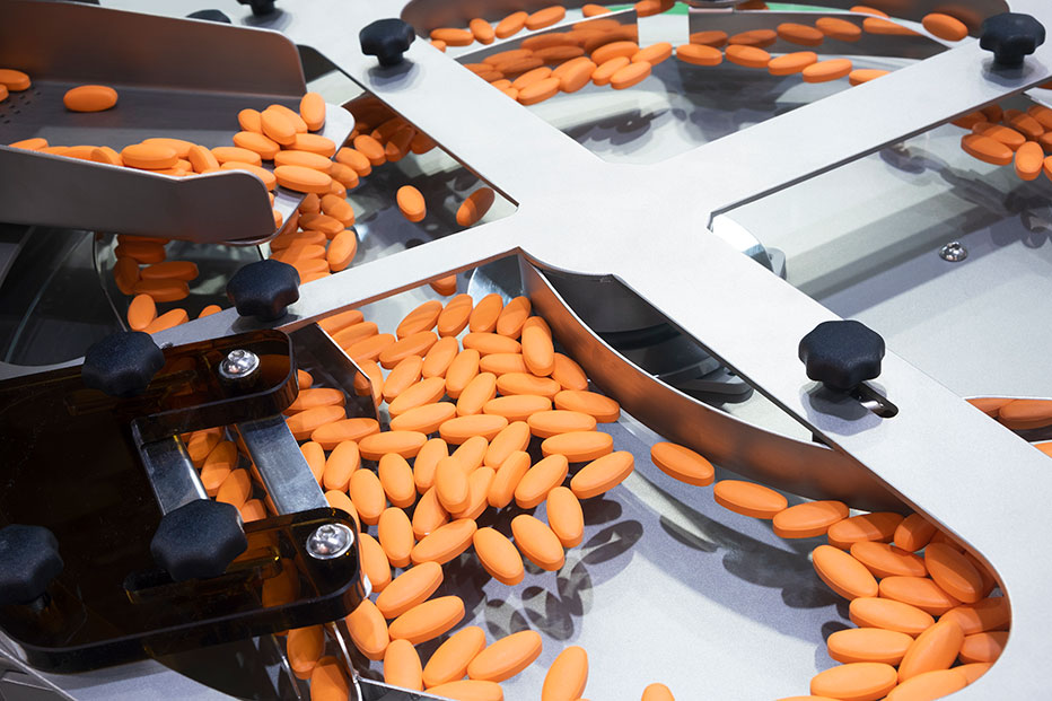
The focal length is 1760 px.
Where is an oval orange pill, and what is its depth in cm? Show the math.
Pixel: (890, 615)
Edge pixels: (848, 609), (932, 623)
Apparent size = sqrt((932 - 848)**2 + (623 - 609)**2) = 85 px
Real size ~ 1.8 cm
Distance = focal length * real size / apparent size = 1760 * 1.8 / 85 = 37.3 cm
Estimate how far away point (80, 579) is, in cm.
36.5
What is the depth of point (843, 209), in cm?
49.4
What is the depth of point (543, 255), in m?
0.43
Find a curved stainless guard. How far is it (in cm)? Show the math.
Pixel: (706, 419)
Edge pixels: (523, 283), (902, 507)
Apparent size = sqrt((902 - 523)**2 + (507 - 283)**2) = 440 px
Real size ~ 9.8 cm
Distance = focal length * real size / apparent size = 1760 * 9.8 / 440 = 39.2 cm
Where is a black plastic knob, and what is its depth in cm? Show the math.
Pixel: (199, 540)
Edge pixels: (154, 558), (240, 523)
Apparent size = sqrt((240 - 154)**2 + (558 - 523)**2) = 93 px
Real size ~ 1.9 cm
Distance = focal length * real size / apparent size = 1760 * 1.9 / 93 = 36.0 cm
